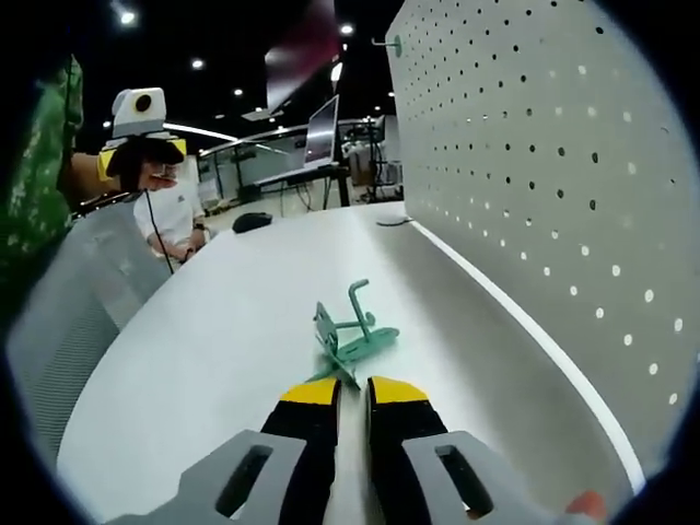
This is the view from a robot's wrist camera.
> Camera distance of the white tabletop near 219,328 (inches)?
6.9 inches
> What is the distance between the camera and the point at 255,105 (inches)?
147.6 inches
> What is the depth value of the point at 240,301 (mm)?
215 millimetres
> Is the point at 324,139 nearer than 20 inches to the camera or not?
No
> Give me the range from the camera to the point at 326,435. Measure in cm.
6.0 centimetres
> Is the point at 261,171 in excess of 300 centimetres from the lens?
Yes
